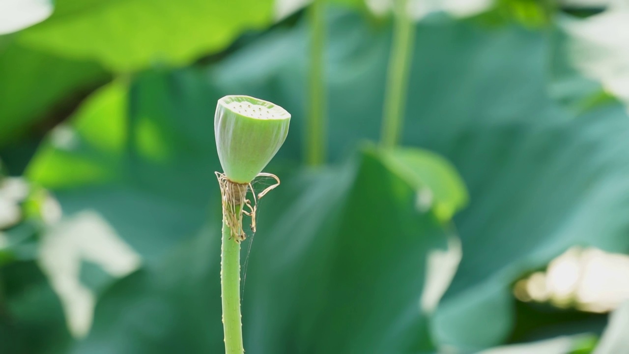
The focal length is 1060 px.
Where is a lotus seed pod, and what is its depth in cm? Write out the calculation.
Location: (247, 134)
Edge pixels: (236, 183), (257, 99)
Apparent span = sqrt((257 - 236)^2 + (183 - 99)^2) = 87 px
Actual span: about 7.1 cm
Depth = focal length * actual span / apparent span = 1060 * 7.1 / 87 = 86.5 cm
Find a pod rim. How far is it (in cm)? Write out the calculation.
Location: (253, 107)
Edge pixels: (218, 100), (290, 116)
Apparent span = sqrt((290 - 218)^2 + (116 - 100)^2) = 74 px
Actual span: about 6.1 cm
Depth = focal length * actual span / apparent span = 1060 * 6.1 / 74 = 87.4 cm
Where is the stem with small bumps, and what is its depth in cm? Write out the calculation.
Location: (231, 291)
Edge pixels: (233, 353), (237, 208)
Apparent span = sqrt((237 - 233)^2 + (353 - 208)^2) = 145 px
Actual span: about 12.6 cm
Depth = focal length * actual span / apparent span = 1060 * 12.6 / 145 = 92.1 cm
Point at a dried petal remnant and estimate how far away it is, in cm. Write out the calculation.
Location: (240, 203)
Edge pixels: (231, 238), (258, 174)
Apparent span = sqrt((258 - 231)^2 + (238 - 174)^2) = 69 px
Actual span: about 6.0 cm
Depth = focal length * actual span / apparent span = 1060 * 6.0 / 69 = 92.2 cm
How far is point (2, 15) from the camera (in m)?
1.26
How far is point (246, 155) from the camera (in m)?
0.88
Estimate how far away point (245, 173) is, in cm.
88.8
